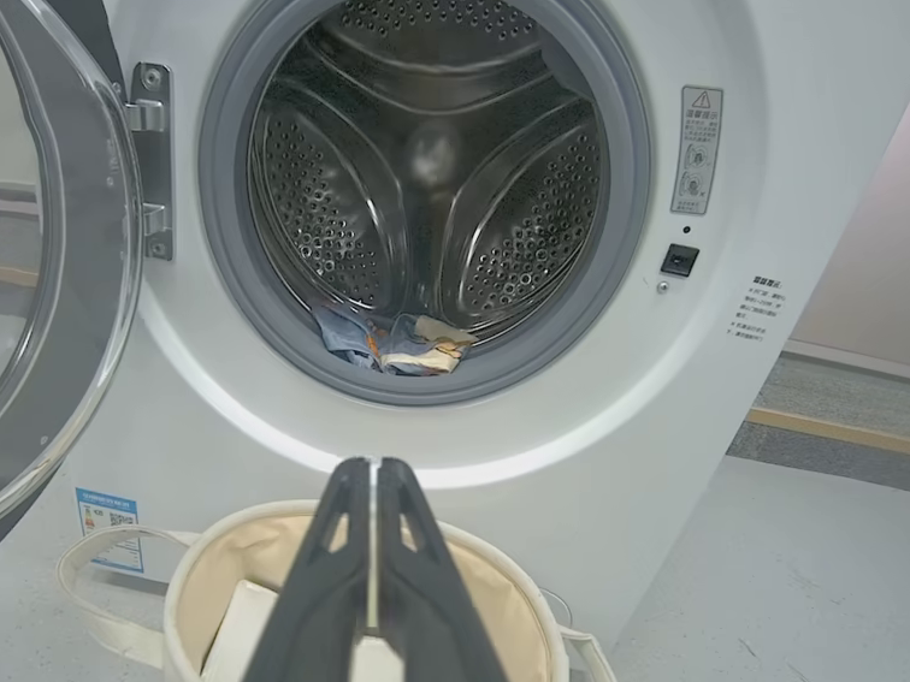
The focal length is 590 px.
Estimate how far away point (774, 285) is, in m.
0.419
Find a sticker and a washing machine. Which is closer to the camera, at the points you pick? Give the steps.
Sticker: at (702, 98), depth: about 38.0 cm
Washing machine: at (553, 170), depth: about 74.1 cm
Comparison: 38.0 < 74.1
Closer: sticker
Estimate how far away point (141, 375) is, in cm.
52.6
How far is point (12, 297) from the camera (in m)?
0.332
